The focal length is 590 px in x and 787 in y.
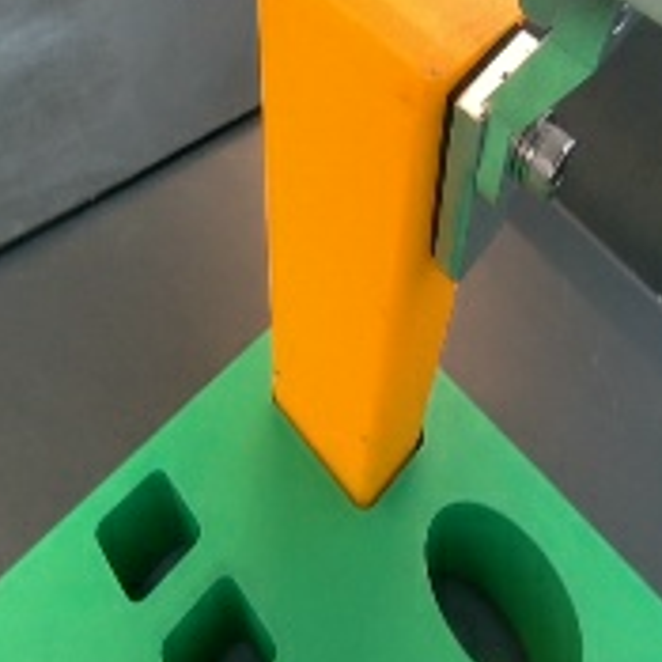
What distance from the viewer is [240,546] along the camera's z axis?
200 mm

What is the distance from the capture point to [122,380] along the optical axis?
0.287 metres

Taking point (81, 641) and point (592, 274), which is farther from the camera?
point (592, 274)

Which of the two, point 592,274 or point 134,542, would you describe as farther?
point 592,274

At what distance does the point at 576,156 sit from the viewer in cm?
33.9

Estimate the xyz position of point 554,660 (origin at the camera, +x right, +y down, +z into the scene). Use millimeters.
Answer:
(78, 86, 208)

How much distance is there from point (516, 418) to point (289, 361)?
0.136 m

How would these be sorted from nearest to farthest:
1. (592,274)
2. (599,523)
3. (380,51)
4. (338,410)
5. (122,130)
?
(380,51) < (338,410) < (599,523) < (592,274) < (122,130)

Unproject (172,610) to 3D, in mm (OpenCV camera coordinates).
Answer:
(-50, 66, 190)

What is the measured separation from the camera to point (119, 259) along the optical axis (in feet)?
1.063

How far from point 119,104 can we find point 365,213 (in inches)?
10.71

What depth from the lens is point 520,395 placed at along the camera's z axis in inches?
11.41

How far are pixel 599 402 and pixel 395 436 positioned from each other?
149 millimetres

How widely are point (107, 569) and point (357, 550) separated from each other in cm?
8.1

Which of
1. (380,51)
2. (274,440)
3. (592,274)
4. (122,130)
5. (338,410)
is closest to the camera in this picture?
(380,51)

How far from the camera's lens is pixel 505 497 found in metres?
0.210

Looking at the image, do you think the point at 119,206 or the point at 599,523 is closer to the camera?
the point at 599,523

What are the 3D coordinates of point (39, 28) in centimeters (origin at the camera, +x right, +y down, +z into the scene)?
(-16.6, -13.0, 33.0)

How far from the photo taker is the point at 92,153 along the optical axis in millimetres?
344

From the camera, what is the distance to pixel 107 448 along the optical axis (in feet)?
0.885

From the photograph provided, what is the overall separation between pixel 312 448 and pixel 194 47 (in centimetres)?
24.1

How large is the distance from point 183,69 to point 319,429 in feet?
0.784

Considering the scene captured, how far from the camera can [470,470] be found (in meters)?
0.215
